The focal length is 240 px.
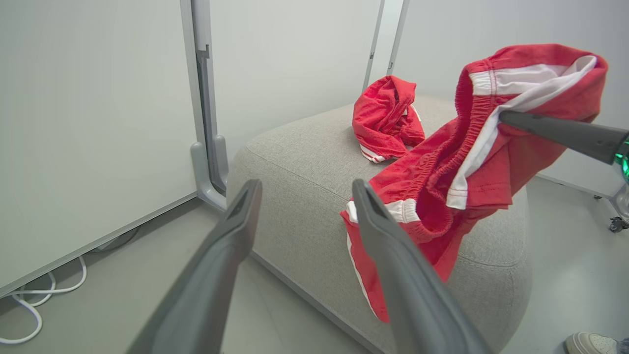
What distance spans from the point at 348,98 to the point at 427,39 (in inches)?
18.56

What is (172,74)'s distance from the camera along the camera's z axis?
1.887 feet

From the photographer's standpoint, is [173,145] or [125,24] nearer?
[125,24]

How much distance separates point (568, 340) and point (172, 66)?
3.707 ft

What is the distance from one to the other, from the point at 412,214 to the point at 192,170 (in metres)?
0.680

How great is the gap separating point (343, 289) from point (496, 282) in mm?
211

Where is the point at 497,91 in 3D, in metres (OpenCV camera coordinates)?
(0.150, -0.065, 0.193)

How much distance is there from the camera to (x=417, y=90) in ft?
4.145

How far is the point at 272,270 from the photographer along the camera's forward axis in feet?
1.820

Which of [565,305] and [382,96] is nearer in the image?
[382,96]

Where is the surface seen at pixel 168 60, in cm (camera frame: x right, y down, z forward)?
(-34.6, -26.1, 55.6)

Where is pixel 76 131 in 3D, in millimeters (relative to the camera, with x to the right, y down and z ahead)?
(-475, -79, 457)

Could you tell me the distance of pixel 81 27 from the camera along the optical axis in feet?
1.339

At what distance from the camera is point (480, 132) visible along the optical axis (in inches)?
7.91

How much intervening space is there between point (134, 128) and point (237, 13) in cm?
40.7

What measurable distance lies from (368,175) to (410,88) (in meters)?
0.183

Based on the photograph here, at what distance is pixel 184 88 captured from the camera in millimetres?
613

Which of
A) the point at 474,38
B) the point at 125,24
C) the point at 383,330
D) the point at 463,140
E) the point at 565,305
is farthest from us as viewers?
the point at 474,38

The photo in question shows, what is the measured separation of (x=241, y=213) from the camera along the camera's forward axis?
8.4cm

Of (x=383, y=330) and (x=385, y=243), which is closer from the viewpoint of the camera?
(x=385, y=243)

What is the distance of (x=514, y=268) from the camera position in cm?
28.6

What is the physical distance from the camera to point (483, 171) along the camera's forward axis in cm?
20.6

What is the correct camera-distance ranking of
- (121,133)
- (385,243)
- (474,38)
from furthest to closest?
(474,38), (121,133), (385,243)
